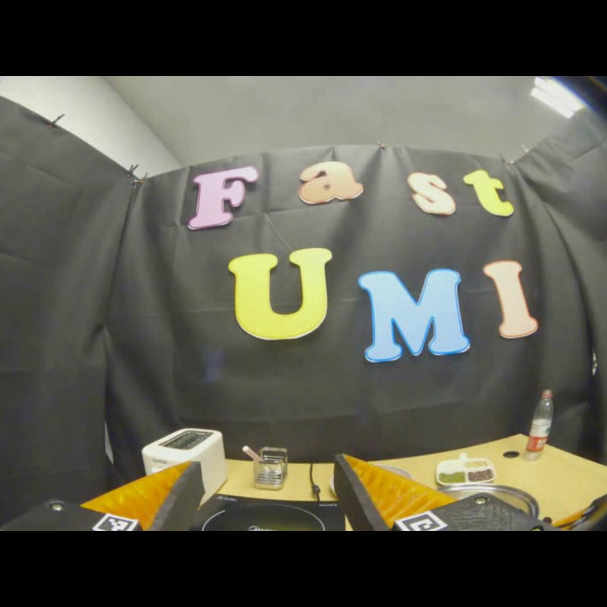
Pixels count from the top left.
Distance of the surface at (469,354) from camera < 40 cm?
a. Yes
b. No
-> b
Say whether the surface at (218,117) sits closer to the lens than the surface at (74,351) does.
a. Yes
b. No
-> b
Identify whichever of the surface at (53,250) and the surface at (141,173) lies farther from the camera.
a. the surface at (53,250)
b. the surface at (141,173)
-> b
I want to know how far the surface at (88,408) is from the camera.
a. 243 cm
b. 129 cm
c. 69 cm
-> c
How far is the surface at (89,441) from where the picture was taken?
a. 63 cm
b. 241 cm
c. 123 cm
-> a
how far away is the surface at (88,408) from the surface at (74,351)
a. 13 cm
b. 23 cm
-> b
